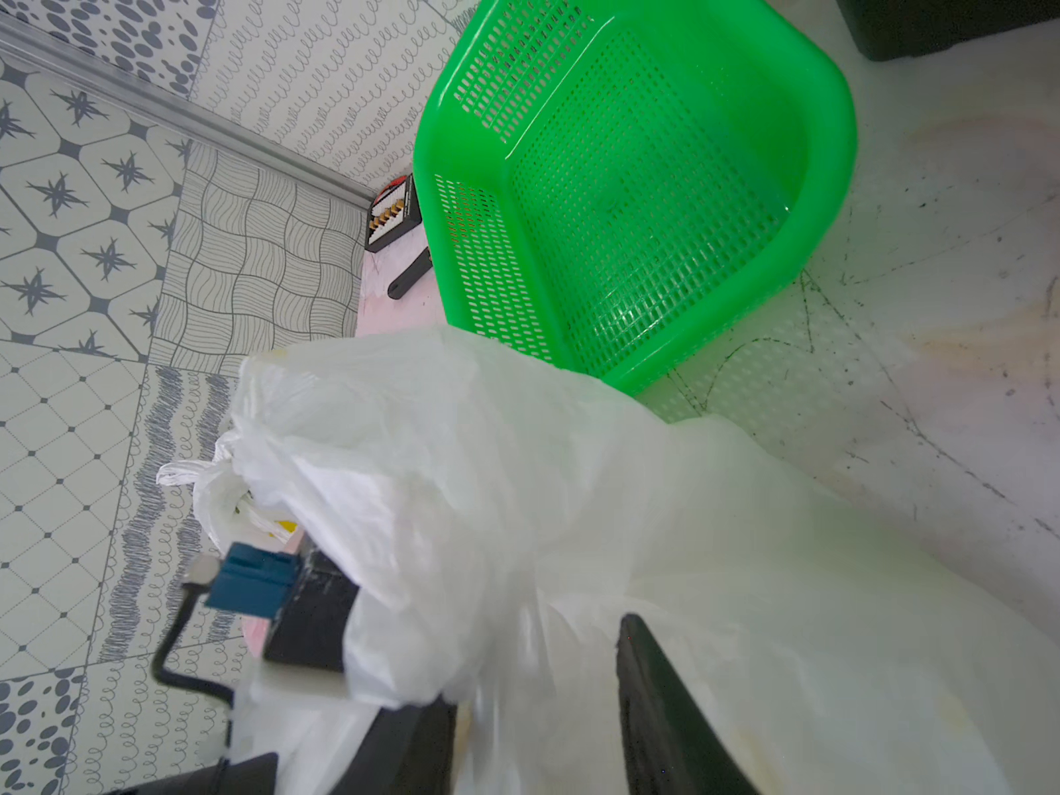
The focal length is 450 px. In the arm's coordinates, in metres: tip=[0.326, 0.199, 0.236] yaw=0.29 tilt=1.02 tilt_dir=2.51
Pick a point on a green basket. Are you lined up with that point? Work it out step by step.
Green basket: at (637, 144)
Going straight down, the gripper lands at: (813, 576)
Error right in the image ≈ -0.078 m
Error up in the image ≈ 0.309 m
Image right, in the arm's axes = (cos(yaw), sin(yaw)) = (cos(0.29), sin(0.29)) = (0.958, 0.286)
Image up, in the arm's axes = (-sin(yaw), cos(yaw)) = (-0.286, 0.958)
Move = error right × image right + error up × image up = -0.078 × (0.958, 0.286) + 0.309 × (-0.286, 0.958) = (-0.163, 0.274) m
Goal = tip + move = (0.326, 0.199) + (-0.163, 0.274) = (0.163, 0.473) m
Distance to move = √((-0.163)² + 0.274²) = 0.319 m
Lined up (within 0.02 m)? 0.319 ≥ 0.02, so no
